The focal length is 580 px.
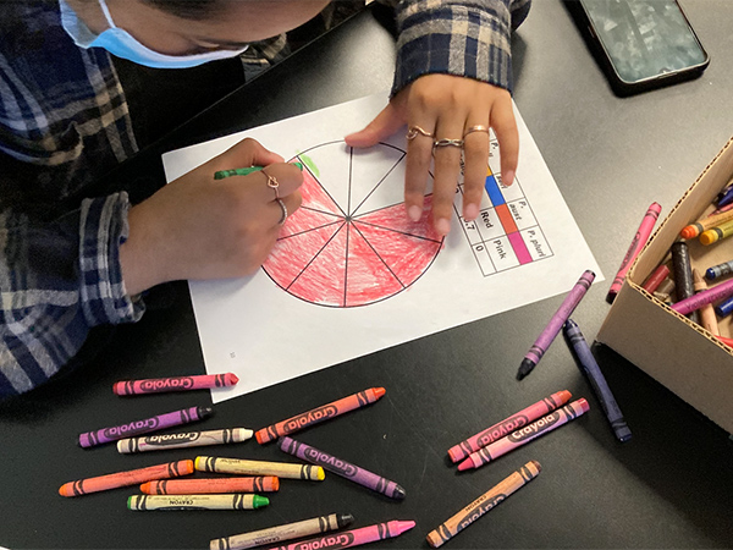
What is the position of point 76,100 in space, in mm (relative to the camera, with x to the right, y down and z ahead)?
(-337, -202, 691)

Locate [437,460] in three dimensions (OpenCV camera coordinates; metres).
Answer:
(0.07, 0.18, 0.55)

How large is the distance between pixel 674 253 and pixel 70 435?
0.64 meters

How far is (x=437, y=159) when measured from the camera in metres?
0.67

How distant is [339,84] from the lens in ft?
2.48

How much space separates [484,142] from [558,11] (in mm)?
264

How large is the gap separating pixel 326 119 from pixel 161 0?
291mm

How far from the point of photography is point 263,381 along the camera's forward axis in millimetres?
593

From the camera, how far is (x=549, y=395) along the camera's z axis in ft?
1.89

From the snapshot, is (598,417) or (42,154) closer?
(598,417)

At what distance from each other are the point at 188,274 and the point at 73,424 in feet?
0.61

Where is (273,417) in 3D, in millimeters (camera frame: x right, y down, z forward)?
(-92, 141, 581)

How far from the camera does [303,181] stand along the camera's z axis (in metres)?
0.69

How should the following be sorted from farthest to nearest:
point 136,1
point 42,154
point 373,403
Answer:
point 42,154
point 373,403
point 136,1

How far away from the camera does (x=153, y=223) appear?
0.64 metres

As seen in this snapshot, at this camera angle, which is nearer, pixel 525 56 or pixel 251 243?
pixel 251 243

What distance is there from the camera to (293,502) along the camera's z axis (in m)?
0.55

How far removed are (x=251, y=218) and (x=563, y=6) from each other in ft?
1.70

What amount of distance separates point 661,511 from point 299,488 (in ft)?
1.09

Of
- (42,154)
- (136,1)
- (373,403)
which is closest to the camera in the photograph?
(136,1)

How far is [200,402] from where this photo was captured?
592 millimetres

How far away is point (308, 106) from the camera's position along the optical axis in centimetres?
74

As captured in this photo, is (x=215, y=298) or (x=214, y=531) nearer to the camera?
(x=214, y=531)
